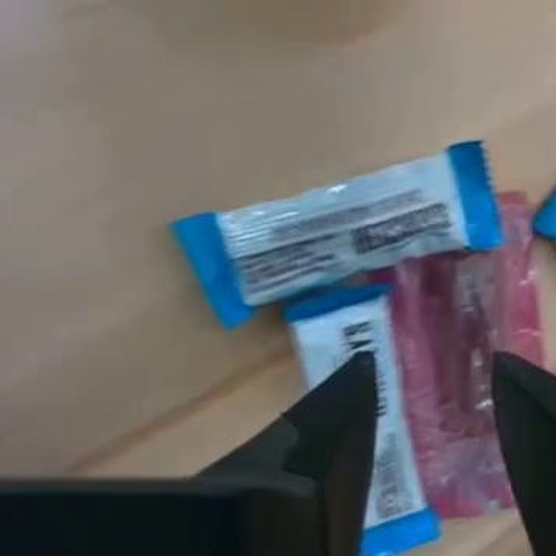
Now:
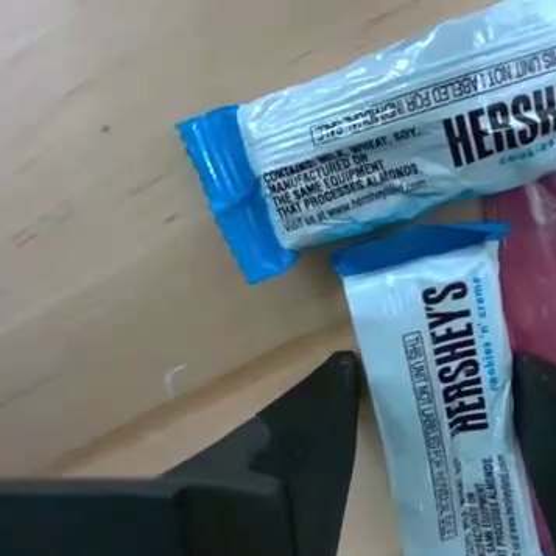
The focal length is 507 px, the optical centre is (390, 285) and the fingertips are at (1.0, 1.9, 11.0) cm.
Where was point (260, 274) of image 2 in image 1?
[233, 322]
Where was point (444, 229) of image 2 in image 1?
[353, 290]
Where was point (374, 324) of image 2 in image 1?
[315, 350]
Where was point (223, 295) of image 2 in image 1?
[196, 339]
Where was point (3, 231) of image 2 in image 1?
[24, 292]
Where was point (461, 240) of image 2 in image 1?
[365, 296]
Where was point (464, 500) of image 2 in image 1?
[376, 466]
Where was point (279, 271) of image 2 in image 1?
[244, 320]
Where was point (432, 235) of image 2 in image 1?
[346, 294]
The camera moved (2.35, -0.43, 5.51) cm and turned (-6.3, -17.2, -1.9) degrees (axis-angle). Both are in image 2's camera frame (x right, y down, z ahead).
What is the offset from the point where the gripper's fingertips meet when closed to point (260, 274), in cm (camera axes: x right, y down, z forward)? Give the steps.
In image 1: (233, 322)
Lens distortion: small
Without the rotation = (233, 322) rotated by (6.3, 17.2, 1.9) degrees = (390, 263)
Disparity in x = 390 - 260 = 130 px
Pixels from centre = 390 - 390 = 0 px
Depth = (focal length * move right - pixels from centre * move ahead) / disparity = (507 * 2.35 - 0 * 5.51) / 130 = (1191.45 - 0) / 130 = 1191.45 / 130 = 9.2 cm
Right of the camera = (x - centre x) * depth / focal length = (260 - 390) * 9.2 / 507 = -2.4 cm
Down from the camera = (y - centre y) * depth / focal length = (274 - 285) * 9.2 / 507 = -0.2 cm
Offset = (right, down, depth) - fingertips = (-2.4, -0.2, 9.2) - (1.0, 1.9, 11.0) = (-3.4, -2.1, -1.8) cm
Is that point where the fingertips would close? no
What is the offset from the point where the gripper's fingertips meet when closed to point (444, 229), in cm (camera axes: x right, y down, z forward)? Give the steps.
In image 1: (353, 290)
Lens distortion: small
Without the rotation = (353, 290) rotated by (6.3, 17.2, 1.9) degrees = (508, 234)
Disparity in x = 508 - 444 = 64 px
Pixels from centre = 508 - 390 = 118 px
Depth = (focal length * move right - pixels from centre * move ahead) / disparity = (507 * 2.35 - 118 * 5.51) / 64 = (1191.45 - 650.18) / 64 = 541.27 / 64 = 8.5 cm
Right of the camera = (x - centre x) * depth / focal length = (444 - 390) * 8.5 / 507 = 0.9 cm
Down from the camera = (y - centre y) * depth / focal length = (229 - 285) * 8.5 / 507 = -0.9 cm
Offset = (right, down, depth) - fingertips = (0.9, -0.9, 8.5) - (1.0, 1.9, 11.0) = (-0.1, -2.8, -2.5) cm
Is that point where the fingertips would close? no
